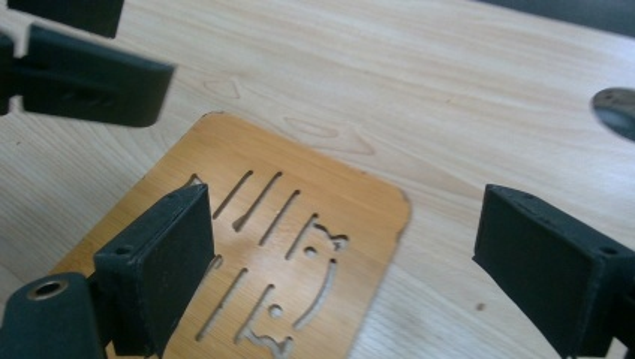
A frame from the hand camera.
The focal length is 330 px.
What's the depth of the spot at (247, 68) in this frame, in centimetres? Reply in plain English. The camera sees the spot at (247, 68) at a depth of 23.7 centimetres.
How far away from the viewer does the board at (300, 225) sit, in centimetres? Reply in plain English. The distance from the camera to the board at (300, 225) is 16.9 centimetres.
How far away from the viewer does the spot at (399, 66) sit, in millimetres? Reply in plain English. The estimated depth of the spot at (399, 66) from the camera is 233 millimetres.
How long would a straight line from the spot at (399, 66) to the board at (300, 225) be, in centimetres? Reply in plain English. The Euclidean distance from the spot at (399, 66) to the board at (300, 225) measures 14.0 centimetres.
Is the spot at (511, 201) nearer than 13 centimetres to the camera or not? Yes.
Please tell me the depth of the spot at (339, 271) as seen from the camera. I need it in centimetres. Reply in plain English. Along the camera's viewing axis, the spot at (339, 271) is 15.6 centimetres out.
